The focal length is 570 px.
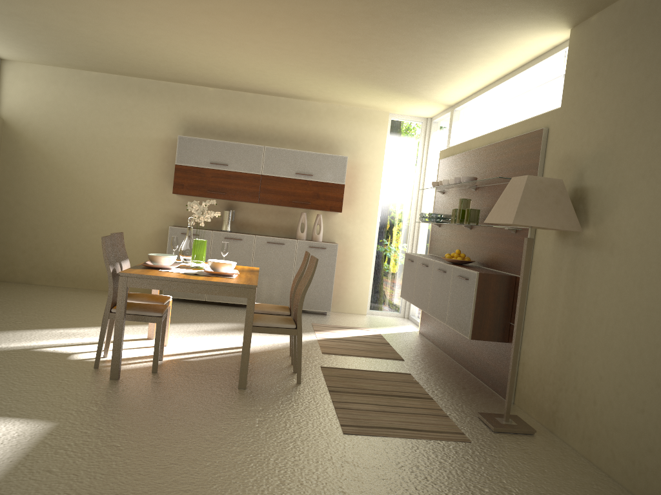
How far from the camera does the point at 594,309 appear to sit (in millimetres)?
3709

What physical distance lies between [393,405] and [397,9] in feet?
9.90

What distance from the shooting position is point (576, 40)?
4297mm

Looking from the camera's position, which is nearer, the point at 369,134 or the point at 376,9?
the point at 376,9

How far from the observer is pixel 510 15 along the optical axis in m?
4.26

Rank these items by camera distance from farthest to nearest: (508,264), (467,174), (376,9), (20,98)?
(20,98) > (467,174) > (508,264) > (376,9)

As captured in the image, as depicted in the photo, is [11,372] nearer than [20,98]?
Yes

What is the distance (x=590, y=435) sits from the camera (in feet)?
11.9

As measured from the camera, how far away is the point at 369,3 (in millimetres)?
4335

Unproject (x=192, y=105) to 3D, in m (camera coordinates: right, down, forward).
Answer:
(-1.92, -1.99, 7.99)

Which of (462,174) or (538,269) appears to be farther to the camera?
(462,174)

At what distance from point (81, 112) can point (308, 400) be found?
5699 mm

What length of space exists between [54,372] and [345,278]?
4760mm

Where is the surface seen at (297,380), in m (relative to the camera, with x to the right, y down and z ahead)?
(-0.27, 1.07, 4.58)

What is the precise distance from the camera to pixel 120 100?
7.87m

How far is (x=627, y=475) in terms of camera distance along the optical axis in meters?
3.24

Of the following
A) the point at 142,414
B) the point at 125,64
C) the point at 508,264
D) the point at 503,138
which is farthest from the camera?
the point at 125,64

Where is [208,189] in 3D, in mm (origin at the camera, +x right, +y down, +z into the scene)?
(-1655, -782, 7744)

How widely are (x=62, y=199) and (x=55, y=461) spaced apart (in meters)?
5.81

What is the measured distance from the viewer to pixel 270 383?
177 inches

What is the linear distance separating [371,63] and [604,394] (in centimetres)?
392

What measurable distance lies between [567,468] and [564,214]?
1608 mm

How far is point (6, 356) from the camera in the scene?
4.47 meters
